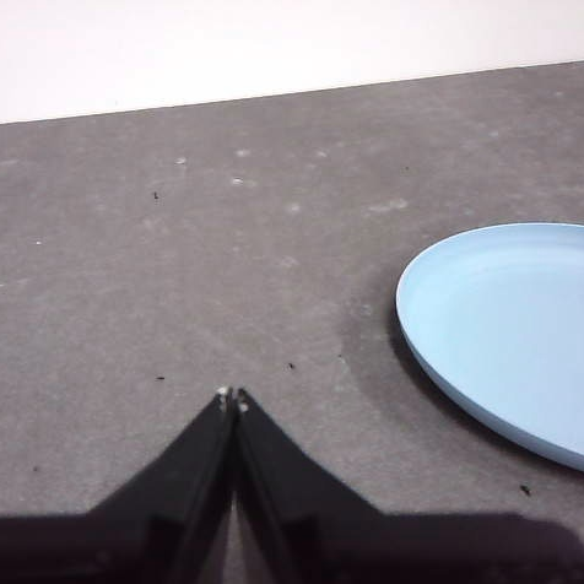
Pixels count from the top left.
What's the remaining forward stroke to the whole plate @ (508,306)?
19.7 cm
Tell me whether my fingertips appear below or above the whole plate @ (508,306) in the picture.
Below
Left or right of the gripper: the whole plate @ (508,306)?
Right
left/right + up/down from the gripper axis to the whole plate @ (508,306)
Right 16.5 cm; down 5.2 cm
